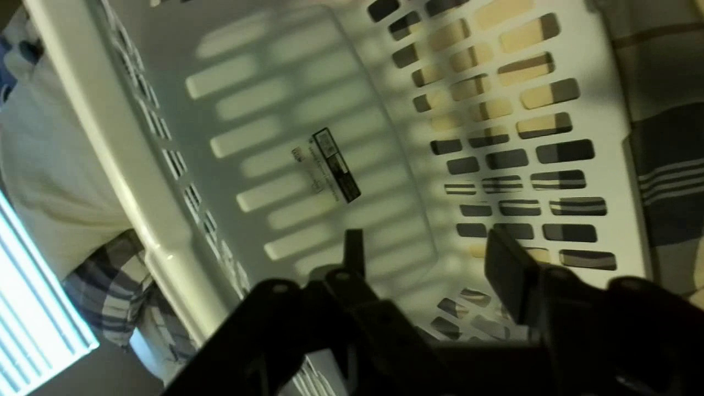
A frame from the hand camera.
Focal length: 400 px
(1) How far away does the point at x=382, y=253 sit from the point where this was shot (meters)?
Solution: 0.585 meters
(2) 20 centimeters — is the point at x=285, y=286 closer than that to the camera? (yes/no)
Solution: yes
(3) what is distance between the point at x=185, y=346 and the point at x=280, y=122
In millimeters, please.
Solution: 992 millimeters
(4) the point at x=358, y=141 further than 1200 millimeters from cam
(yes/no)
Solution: no
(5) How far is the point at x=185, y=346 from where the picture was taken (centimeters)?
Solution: 122.0 centimeters
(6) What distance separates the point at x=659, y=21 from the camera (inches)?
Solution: 14.5 inches
